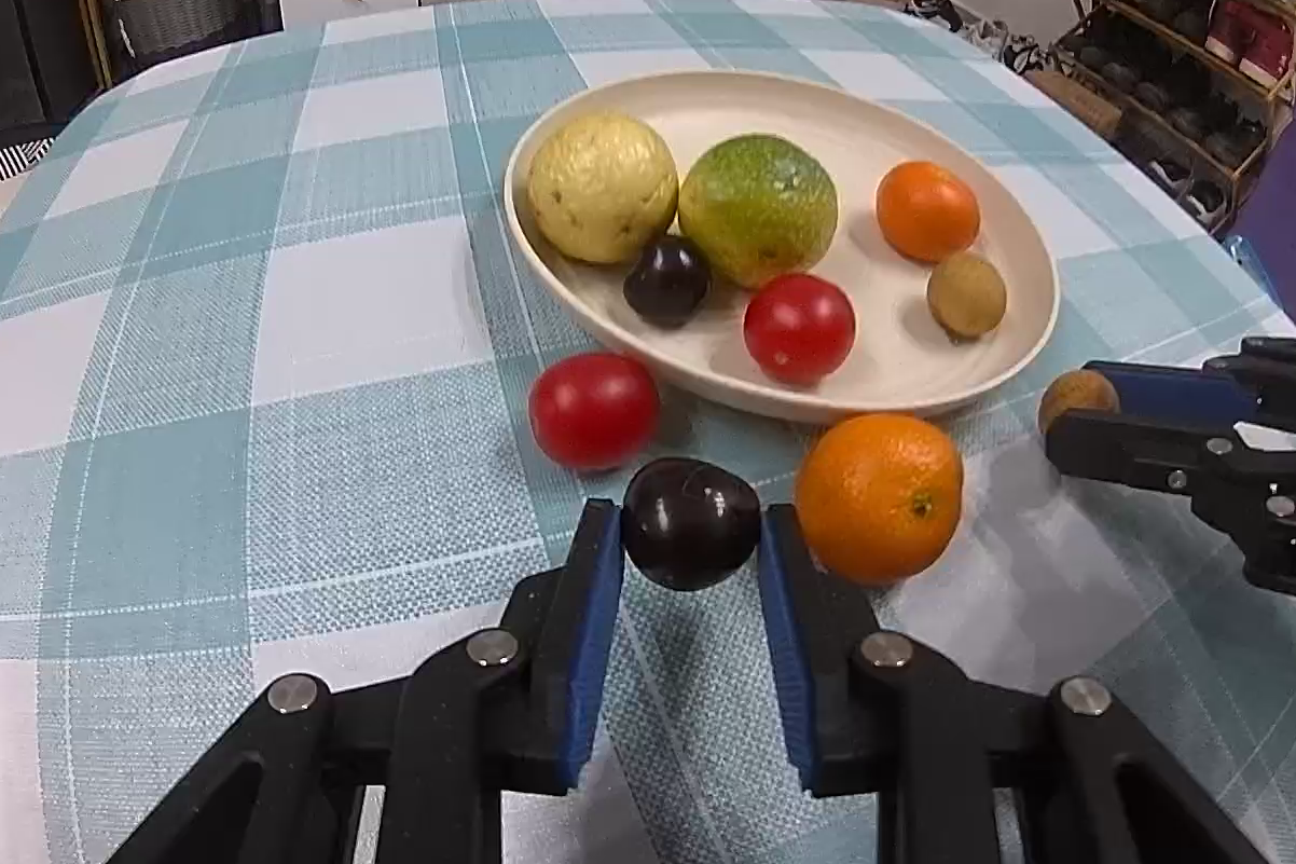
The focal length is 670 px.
> How wide must the gripper open to fit around the red tomato at pixel [800, 324]? Roughly is fine.
About 3 cm
> What's the camera depth reading for the cream oval plate? Roughly is fine.
About 20 cm
